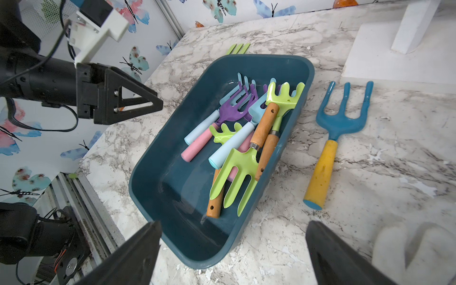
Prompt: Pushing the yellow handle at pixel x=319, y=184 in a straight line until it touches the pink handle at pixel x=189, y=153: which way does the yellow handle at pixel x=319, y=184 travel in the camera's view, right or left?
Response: left

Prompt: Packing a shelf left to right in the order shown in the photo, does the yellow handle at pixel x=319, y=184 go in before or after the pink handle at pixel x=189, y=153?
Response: after

